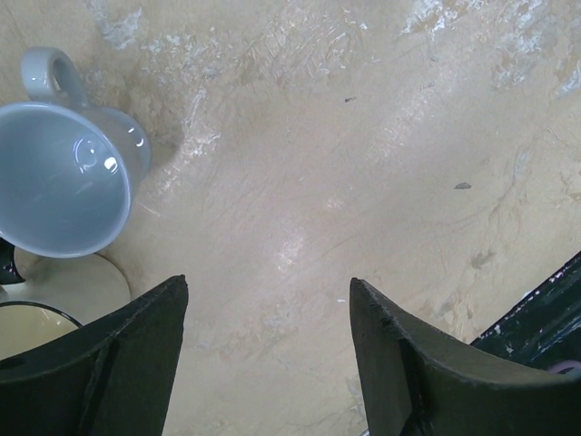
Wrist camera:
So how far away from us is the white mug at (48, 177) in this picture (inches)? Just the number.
9.2
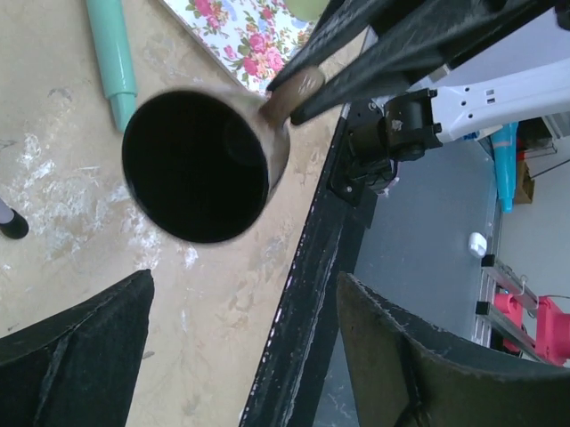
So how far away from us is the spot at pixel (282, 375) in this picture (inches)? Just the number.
19.0
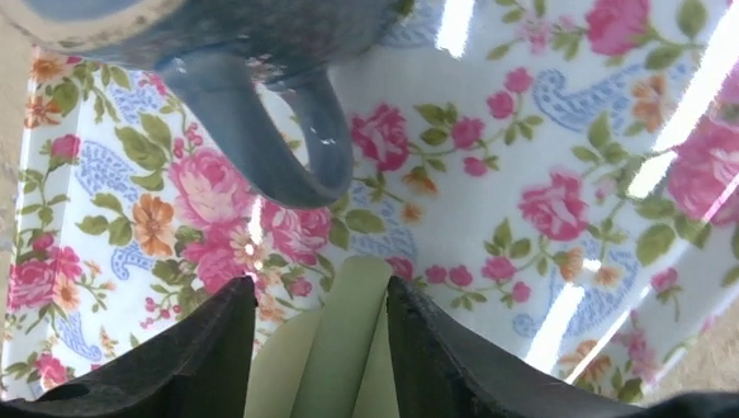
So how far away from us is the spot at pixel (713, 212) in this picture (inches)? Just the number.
5.9
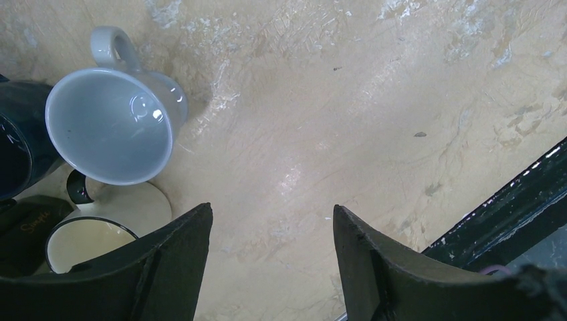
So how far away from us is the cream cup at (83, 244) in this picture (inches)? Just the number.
9.9
